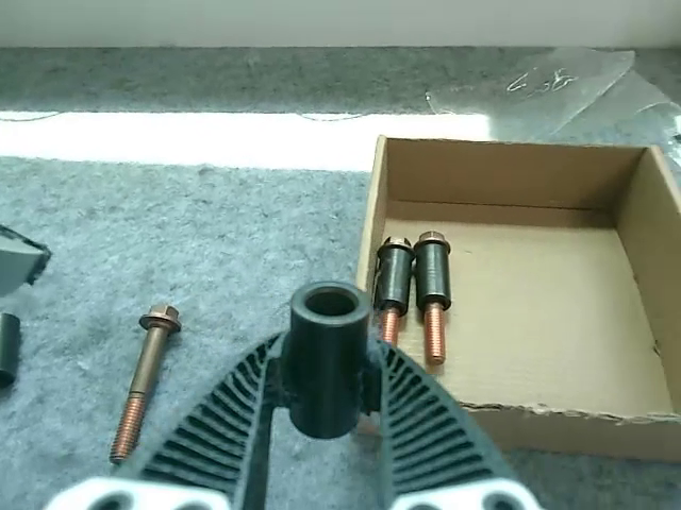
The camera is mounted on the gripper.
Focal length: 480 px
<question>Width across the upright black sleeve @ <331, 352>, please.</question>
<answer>1.9 centimeters.</answer>
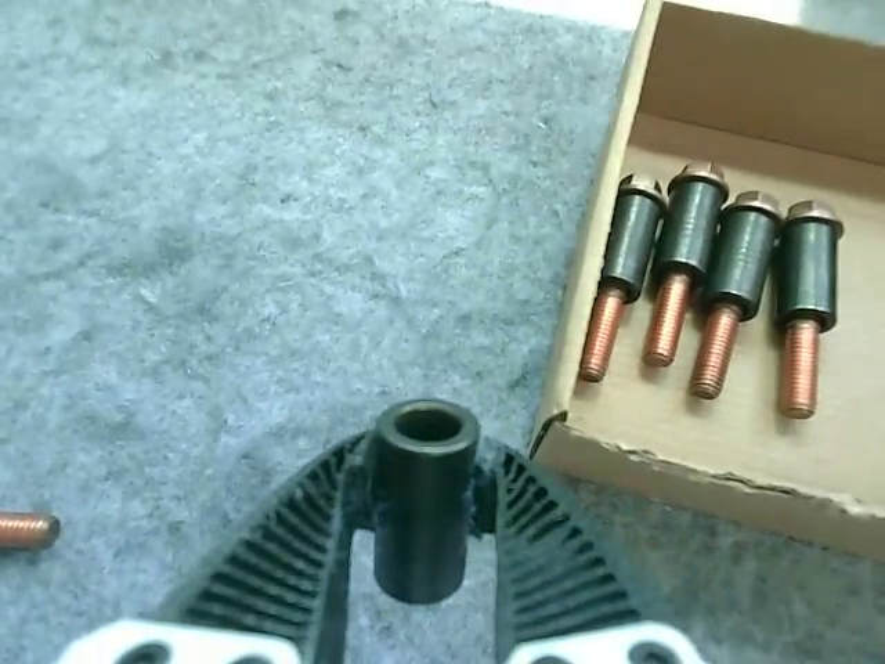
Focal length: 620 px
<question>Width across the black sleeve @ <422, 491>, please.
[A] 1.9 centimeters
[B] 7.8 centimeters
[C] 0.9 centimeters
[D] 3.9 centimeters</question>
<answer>[A]</answer>
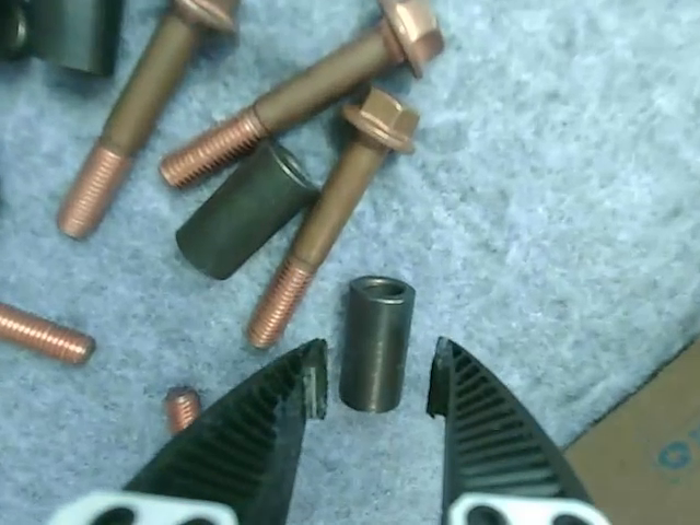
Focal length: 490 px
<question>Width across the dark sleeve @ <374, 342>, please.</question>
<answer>1.7 centimeters.</answer>
